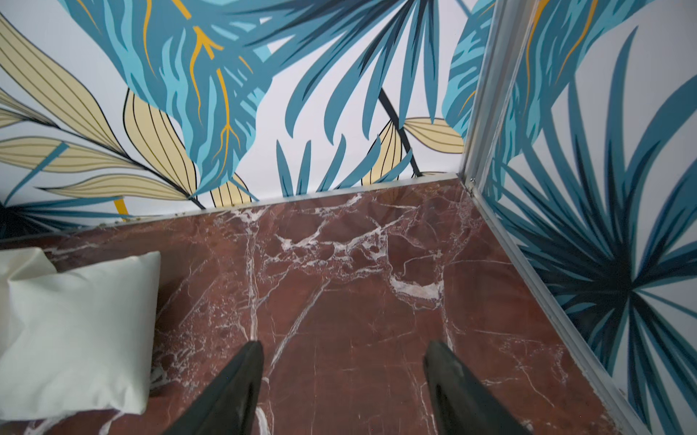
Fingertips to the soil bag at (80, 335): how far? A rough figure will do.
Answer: 0.29 metres
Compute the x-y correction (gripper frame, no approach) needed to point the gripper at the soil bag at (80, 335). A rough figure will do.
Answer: left by 0.25 metres, down by 0.11 metres
